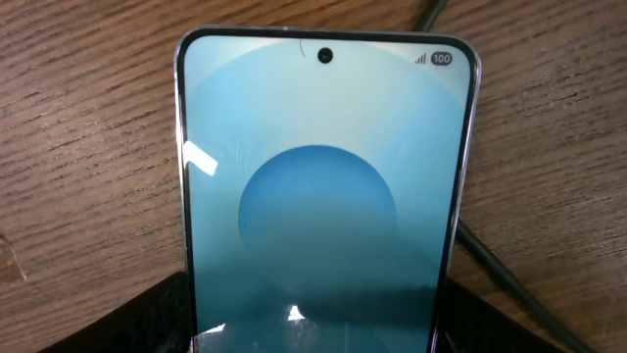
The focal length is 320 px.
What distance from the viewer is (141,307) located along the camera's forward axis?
0.069 metres

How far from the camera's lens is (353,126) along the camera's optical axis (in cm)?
7.3

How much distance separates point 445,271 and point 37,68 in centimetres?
12.1

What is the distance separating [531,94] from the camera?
0.285 ft

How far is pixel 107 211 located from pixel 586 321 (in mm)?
155

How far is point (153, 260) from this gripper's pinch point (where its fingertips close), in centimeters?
4.9

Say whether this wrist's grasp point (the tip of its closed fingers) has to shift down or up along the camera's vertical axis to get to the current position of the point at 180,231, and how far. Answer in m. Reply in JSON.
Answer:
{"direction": "up", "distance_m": 0.017}

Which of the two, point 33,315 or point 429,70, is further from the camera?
point 33,315

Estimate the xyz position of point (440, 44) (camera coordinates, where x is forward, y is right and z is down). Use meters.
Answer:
(0.071, 0.028, -0.030)

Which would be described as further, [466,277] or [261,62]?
[466,277]

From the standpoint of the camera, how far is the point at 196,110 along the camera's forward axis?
0.241 feet

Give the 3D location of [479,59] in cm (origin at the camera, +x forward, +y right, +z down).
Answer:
(8.3, 4.4, -3.1)

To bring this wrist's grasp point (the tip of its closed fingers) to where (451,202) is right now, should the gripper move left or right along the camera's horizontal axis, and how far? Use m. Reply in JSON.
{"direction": "right", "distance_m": 0.034}

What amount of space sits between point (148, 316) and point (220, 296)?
0.056 ft

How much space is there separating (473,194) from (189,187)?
79 mm

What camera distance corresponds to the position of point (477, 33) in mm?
83

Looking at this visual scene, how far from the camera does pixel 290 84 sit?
0.072 meters

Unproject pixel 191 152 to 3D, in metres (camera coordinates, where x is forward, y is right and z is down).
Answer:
(0.075, -0.029, -0.006)

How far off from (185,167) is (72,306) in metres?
0.068

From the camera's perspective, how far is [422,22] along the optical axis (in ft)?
0.269

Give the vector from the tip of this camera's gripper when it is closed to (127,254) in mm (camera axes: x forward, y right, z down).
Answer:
(1, -56, -10)

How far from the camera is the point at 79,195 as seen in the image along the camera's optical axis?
0.304ft

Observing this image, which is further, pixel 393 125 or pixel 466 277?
pixel 466 277

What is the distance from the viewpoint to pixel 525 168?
9.1cm

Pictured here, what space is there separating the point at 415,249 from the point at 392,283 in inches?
0.42
